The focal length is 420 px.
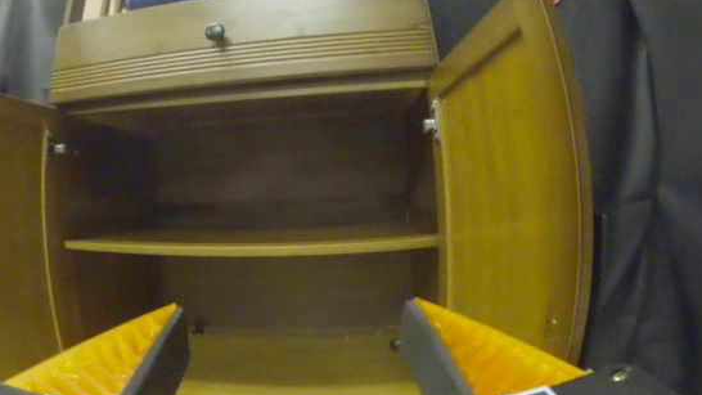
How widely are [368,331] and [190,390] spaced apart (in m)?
0.425

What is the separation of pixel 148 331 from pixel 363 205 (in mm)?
766

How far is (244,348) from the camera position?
2.719 feet

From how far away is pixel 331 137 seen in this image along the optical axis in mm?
875

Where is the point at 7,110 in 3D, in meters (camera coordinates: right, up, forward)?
(-0.446, 0.114, 0.390)

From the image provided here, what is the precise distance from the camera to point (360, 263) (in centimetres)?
90.8

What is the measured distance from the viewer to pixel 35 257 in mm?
458

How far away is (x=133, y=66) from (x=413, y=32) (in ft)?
1.284

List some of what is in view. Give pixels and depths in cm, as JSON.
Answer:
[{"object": "bare inner shelf", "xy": [248, 242], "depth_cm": 55.4}, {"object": "brown wooden shoe cabinet", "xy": [242, 53], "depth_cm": 49.5}]

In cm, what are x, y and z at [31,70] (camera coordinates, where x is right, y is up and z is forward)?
(-79.3, 33.7, 75.6)

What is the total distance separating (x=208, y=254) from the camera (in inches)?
20.99

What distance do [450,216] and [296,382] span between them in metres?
0.438

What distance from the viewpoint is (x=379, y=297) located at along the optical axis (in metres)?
0.913

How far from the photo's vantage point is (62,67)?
1.565 feet

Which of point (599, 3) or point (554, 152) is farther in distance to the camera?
point (599, 3)

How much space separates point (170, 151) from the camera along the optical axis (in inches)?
33.73

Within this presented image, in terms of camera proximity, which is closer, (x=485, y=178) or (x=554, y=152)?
(x=554, y=152)

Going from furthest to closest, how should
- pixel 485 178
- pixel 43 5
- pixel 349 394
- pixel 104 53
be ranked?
pixel 43 5 > pixel 349 394 > pixel 104 53 > pixel 485 178
